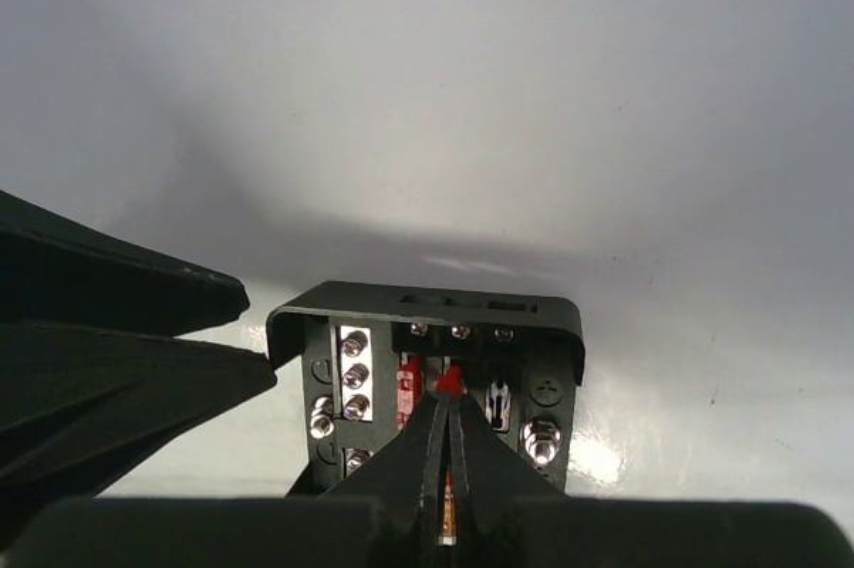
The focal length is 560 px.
Operator: how far left-right is the red fuse at pixel (408, 377) relative to the hand
Measure in millimetres.
Robot: left 8
Operator: find the forward offset of the red fuse at pixel (408, 377) from the fingertips along the gripper's axis
Measure in millimetres. Digits only.
Robot: 9
